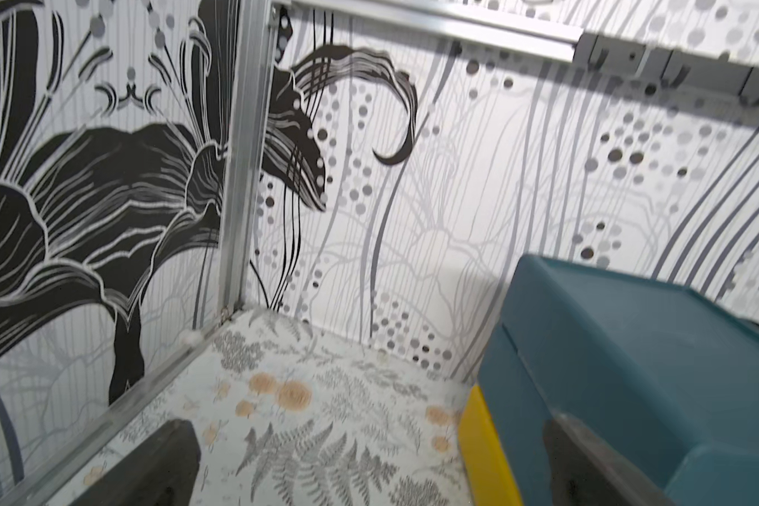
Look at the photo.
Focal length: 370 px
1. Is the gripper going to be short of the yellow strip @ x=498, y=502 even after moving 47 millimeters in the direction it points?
Yes
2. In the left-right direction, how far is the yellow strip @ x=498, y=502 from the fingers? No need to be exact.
Right: 111 millimeters
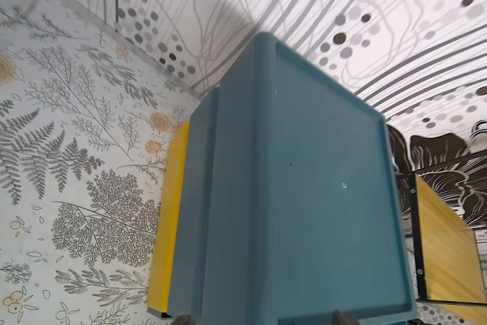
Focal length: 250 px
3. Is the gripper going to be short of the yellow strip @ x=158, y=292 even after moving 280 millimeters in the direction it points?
No
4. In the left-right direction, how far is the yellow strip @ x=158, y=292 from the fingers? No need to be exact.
Left: 105 millimeters
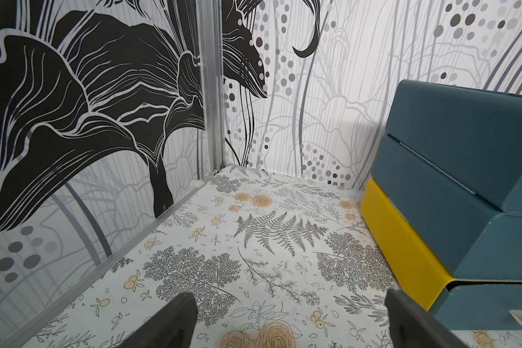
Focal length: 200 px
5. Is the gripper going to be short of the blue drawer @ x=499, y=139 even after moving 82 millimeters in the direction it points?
Yes
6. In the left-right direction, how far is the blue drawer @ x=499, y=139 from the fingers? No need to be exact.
Right: 175 millimeters
